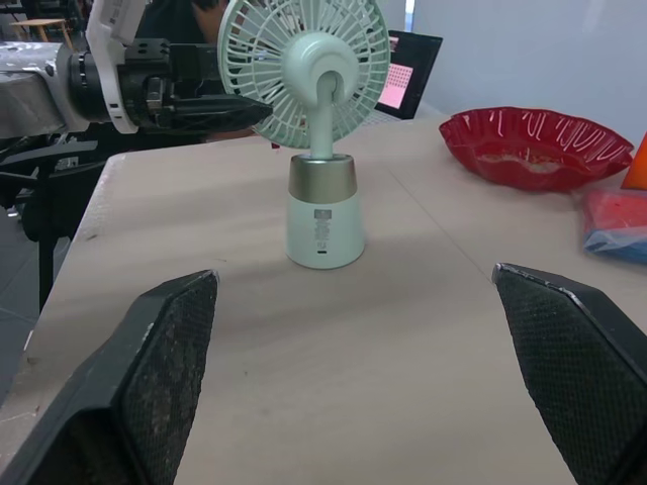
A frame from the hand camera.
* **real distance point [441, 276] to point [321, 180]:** 14 cm.
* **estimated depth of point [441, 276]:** 36 cm.
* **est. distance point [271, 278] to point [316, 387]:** 12 cm.
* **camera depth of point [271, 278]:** 36 cm.
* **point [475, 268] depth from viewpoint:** 37 cm.
